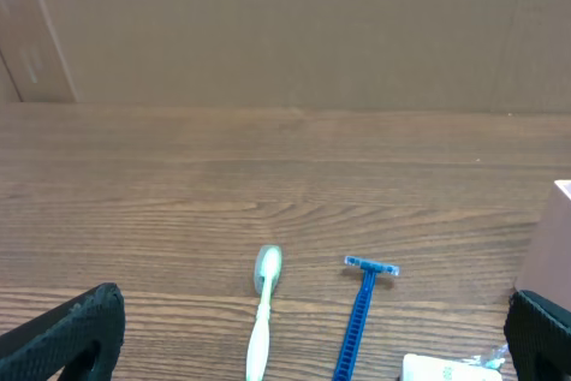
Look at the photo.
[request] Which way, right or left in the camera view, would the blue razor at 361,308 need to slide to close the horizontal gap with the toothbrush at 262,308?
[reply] Left.
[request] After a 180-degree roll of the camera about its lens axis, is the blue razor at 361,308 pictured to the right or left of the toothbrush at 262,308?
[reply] Left.
